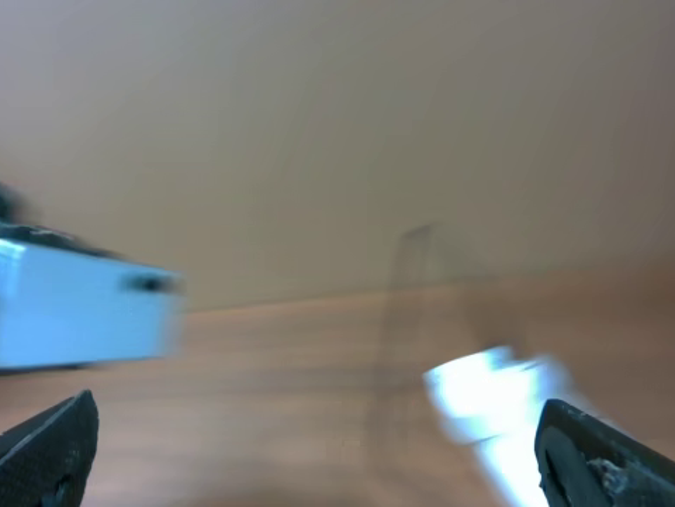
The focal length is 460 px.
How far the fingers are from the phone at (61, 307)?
roughly 237mm

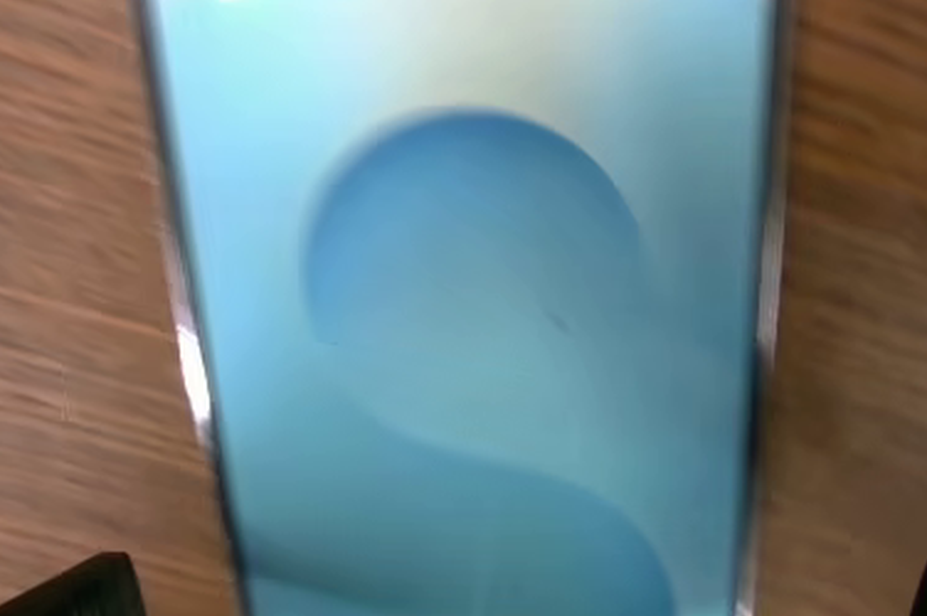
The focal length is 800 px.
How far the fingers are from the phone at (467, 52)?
roughly 65mm

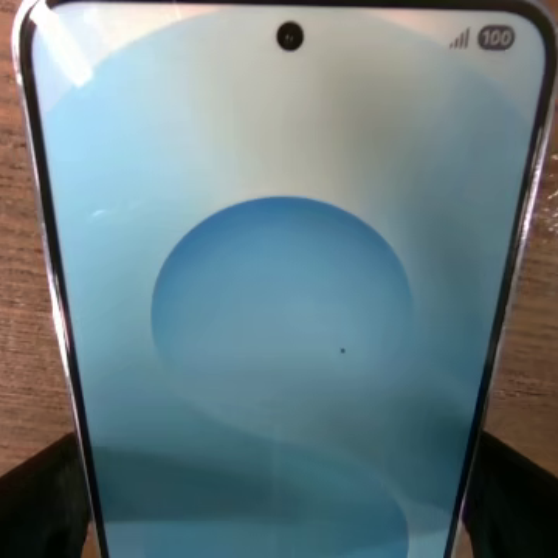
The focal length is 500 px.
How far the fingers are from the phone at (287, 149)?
roughly 59mm

